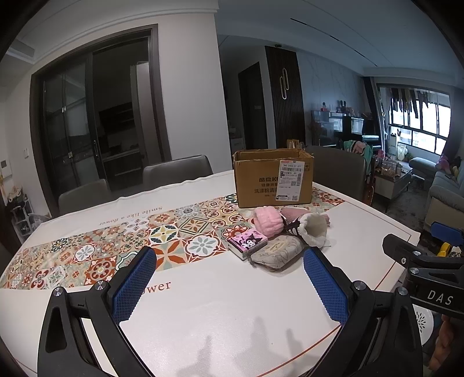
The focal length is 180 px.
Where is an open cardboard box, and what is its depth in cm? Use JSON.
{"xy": [273, 181], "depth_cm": 50.3}
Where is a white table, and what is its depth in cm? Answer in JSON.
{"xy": [203, 304], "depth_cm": 25.5}
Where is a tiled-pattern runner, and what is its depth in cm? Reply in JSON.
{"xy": [122, 244], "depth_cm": 42.9}
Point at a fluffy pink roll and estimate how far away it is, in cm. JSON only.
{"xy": [267, 222], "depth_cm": 38.2}
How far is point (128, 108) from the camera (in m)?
2.839
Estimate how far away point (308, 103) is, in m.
2.743
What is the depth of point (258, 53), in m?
2.323
